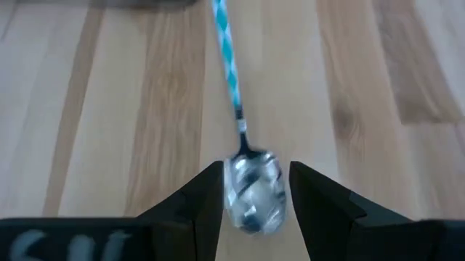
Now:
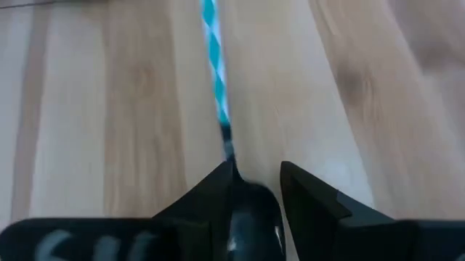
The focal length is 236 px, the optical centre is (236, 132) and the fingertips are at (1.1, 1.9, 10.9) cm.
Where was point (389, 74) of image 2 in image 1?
[376, 120]
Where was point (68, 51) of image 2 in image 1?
[114, 52]
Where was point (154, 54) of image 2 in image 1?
[188, 65]
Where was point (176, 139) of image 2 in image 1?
[195, 140]
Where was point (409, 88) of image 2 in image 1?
[389, 133]
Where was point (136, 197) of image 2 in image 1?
[155, 186]
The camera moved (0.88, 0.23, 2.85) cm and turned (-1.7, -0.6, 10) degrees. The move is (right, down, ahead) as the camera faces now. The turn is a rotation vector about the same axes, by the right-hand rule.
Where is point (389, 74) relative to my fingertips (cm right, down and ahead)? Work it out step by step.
Match in image 1: (376, 120)
Lens distortion: small
With the camera's turn undone = (376, 120) rotated by (1.7, 0.6, -10) degrees = (375, 88)
Disparity in x = 375 - 389 = -14 px
Pixels from centre = 375 - 236 = 139 px
Depth = (focal length × move right - pixels from centre × move ahead) / disparity = (236 × 0.88 - 139 × 2.85) / (-14) = (207.68 - 396.15) / (-14) = -188.47 / (-14) = 13.5 cm
Right of the camera ≈ 8.9 cm
Down from the camera ≈ -3.4 cm
From the fingertips = (right, down, depth) - fingertips = (8.9, -3.4, 13.5) - (1.1, 1.9, 10.9) = (7.8, -5.3, 2.6) cm
Between the fingers? no
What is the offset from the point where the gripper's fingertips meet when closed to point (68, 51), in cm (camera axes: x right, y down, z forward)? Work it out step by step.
Match in image 1: (114, 52)
Lens distortion: small
With the camera's turn undone = (114, 52) rotated by (1.7, 0.6, -10) degrees = (103, 67)
Disparity in x = 103 - 68 = 35 px
Pixels from centre = 103 - 236 = -133 px
Depth = (focal length × move right - pixels from centre × move ahead) / disparity = (236 × 0.88 - (-133) × 2.85) / 35 = (207.68 - (-379.05)) / 35 = 586.73 / 35 = 16.8 cm
Right of the camera ≈ -12.1 cm
Down from the camera ≈ -5.9 cm
From the fingertips = (right, down, depth) - fingertips = (-12.1, -5.9, 16.8) - (1.1, 1.9, 10.9) = (-13.2, -7.8, 5.9) cm
Between the fingers? no
